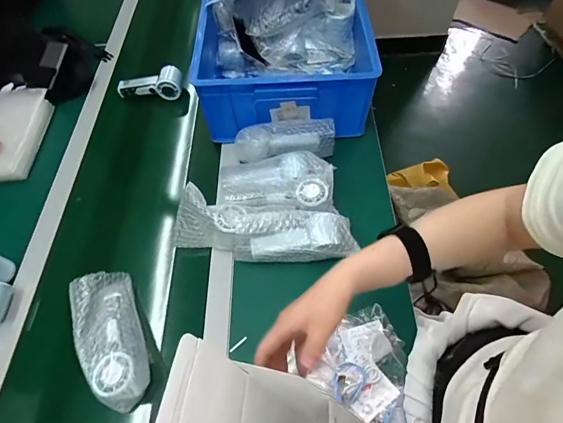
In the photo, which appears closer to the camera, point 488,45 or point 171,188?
point 171,188

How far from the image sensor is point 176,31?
1.502m

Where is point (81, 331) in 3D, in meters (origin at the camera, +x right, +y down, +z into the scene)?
(-0.291, 0.175, 0.505)

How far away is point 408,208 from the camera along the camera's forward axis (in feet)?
2.888

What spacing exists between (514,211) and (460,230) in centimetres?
5.4

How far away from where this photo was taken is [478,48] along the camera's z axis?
6.416ft

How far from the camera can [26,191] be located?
2.395ft

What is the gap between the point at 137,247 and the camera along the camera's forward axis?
2.583ft

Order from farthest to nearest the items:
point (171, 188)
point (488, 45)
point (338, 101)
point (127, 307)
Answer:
point (488, 45) → point (171, 188) → point (338, 101) → point (127, 307)

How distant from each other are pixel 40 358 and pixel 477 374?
716 millimetres

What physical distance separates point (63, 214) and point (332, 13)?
27.20 inches

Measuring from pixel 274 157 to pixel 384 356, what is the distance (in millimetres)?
395

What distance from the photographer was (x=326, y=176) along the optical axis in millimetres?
620

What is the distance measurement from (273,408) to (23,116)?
827mm

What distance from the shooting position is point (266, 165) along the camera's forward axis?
0.666 m

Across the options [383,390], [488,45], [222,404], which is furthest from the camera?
[488,45]

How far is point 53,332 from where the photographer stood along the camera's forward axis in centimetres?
66.4

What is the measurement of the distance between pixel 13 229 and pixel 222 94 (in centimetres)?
51.3

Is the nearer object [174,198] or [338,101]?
[338,101]

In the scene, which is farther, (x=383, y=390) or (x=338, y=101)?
(x=338, y=101)

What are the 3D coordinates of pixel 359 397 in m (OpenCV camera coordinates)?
(0.110, 0.260, 0.486)

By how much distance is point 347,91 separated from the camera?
64.2cm

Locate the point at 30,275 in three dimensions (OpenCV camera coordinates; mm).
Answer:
(-475, 121, 654)
